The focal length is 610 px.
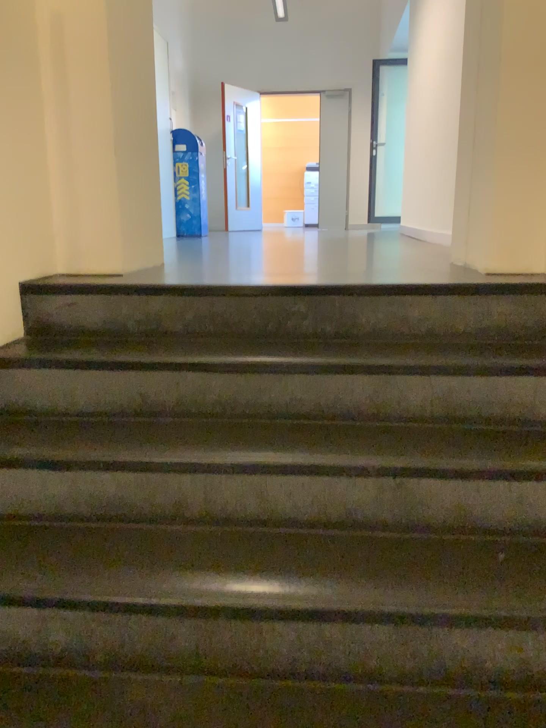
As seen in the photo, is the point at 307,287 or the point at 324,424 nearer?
the point at 324,424

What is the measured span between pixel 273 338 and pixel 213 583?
81 centimetres

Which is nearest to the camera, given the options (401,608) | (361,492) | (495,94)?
(401,608)

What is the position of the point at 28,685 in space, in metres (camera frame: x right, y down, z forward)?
(-0.46, 0.62, 1.14)

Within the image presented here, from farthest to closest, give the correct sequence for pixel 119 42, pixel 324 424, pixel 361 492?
pixel 119 42 → pixel 324 424 → pixel 361 492

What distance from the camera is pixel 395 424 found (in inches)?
60.8

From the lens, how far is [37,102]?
1935 mm

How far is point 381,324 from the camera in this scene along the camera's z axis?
5.94 ft

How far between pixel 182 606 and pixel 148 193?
5.69 ft

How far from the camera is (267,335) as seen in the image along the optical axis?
1.82 metres

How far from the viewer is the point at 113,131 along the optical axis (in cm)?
211

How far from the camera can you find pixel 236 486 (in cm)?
139

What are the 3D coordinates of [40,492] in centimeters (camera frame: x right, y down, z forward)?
(-55, 32, 144)

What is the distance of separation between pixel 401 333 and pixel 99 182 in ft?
3.70

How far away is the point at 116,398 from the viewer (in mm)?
1646

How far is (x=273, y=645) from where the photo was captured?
45.9 inches

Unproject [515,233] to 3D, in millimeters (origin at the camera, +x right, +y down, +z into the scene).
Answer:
(778, -393, 1945)

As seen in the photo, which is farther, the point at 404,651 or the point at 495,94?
the point at 495,94

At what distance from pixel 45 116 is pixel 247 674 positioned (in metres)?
1.81

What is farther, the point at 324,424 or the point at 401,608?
the point at 324,424

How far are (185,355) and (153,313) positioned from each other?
10.9 inches

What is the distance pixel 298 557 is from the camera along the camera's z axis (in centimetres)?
126

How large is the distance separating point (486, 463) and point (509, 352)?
44 centimetres
